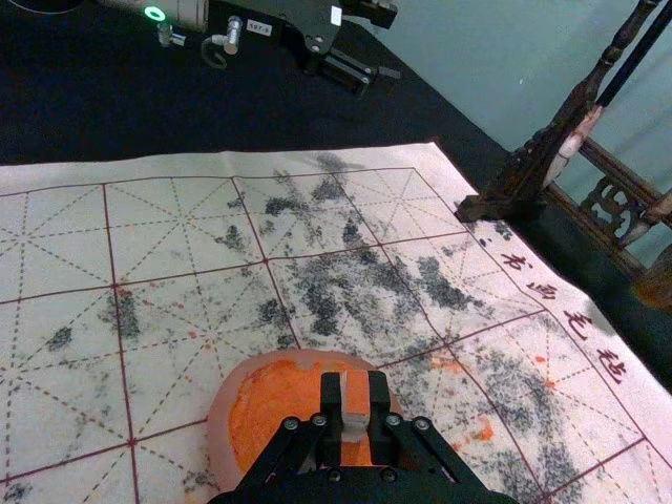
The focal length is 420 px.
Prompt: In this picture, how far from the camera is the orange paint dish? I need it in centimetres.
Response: 20.5

